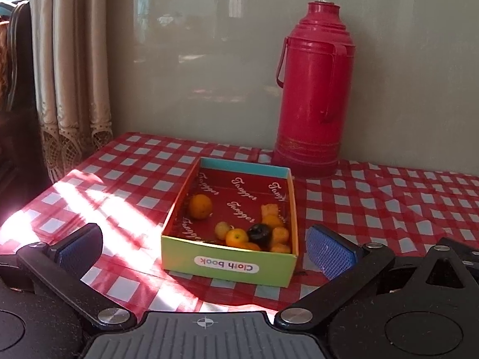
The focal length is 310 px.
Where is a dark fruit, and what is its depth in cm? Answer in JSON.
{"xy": [260, 234], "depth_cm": 40.2}
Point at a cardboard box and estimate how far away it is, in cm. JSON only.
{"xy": [237, 187], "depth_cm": 56.5}
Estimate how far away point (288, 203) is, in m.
0.48
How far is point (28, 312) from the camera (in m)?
0.06
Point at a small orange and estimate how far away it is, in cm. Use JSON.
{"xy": [200, 208], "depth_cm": 46.2}
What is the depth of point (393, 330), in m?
0.05
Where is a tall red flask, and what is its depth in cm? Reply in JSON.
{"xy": [318, 52], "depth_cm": 52.8}
